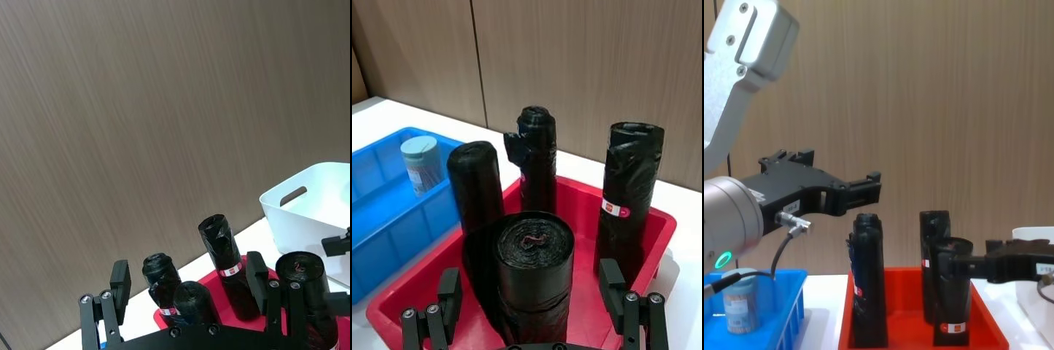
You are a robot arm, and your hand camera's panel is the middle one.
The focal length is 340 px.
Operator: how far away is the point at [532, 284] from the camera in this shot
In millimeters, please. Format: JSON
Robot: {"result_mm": 178}
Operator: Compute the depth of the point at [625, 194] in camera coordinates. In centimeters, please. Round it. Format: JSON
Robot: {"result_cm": 30}
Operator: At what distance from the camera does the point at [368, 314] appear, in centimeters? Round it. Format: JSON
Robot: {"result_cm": 26}
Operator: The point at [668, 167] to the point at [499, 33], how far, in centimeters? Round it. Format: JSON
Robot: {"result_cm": 34}
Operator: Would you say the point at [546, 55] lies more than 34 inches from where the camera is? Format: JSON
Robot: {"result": false}
